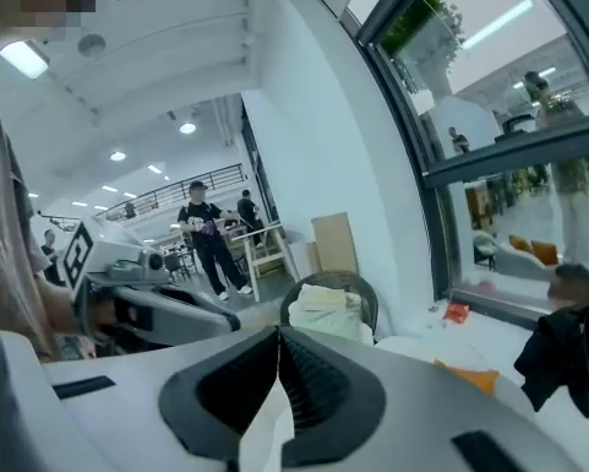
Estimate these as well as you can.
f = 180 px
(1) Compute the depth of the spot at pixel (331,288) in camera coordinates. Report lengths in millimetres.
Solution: 1113 mm.
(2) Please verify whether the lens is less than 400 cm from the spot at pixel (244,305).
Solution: Yes.
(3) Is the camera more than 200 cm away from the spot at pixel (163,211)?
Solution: Yes.
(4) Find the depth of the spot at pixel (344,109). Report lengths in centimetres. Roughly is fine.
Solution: 76 cm.
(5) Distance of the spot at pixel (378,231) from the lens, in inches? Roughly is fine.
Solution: 33 in.
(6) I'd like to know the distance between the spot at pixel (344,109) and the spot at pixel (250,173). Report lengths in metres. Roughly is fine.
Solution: 5.55 m.
